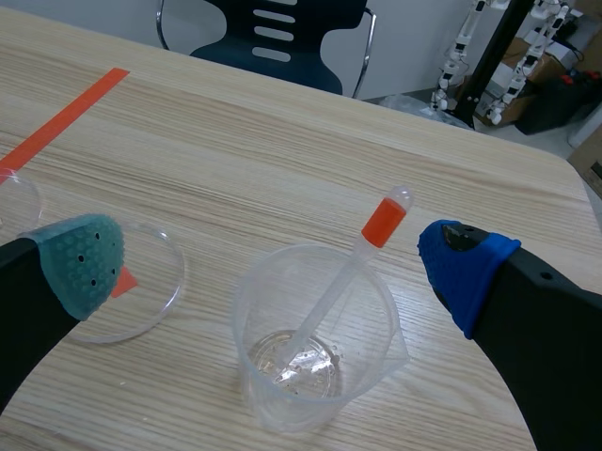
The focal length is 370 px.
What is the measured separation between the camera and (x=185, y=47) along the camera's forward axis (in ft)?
3.58

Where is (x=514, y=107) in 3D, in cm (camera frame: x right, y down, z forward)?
(92.7, -52.0, 162.9)

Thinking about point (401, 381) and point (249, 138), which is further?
point (249, 138)

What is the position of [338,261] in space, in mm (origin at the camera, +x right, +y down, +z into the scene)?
(16, 19, 187)

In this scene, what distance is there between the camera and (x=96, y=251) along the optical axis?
9.5cm

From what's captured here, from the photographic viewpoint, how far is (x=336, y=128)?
0.40m

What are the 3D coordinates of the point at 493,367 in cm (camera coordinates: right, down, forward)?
(13.2, 10.2, 25.8)

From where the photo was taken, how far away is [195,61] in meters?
0.44

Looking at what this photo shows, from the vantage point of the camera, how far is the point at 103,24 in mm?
969

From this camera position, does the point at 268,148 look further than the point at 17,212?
Yes

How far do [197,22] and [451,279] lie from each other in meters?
1.18

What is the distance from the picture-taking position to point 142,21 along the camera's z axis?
99.6 cm

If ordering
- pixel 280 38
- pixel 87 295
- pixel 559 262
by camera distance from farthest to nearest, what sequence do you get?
1. pixel 280 38
2. pixel 559 262
3. pixel 87 295

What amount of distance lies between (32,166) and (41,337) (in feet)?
0.97

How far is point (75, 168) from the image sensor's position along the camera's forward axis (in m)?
0.31

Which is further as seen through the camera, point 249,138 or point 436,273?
point 249,138

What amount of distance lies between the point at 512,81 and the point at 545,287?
68.25 inches

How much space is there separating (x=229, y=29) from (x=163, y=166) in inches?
31.89

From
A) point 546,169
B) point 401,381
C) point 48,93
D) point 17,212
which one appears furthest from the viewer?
point 546,169

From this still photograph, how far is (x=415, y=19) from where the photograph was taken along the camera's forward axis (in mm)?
1345

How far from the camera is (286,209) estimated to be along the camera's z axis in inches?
12.63

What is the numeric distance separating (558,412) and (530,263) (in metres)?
0.03

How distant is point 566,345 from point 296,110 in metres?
0.38
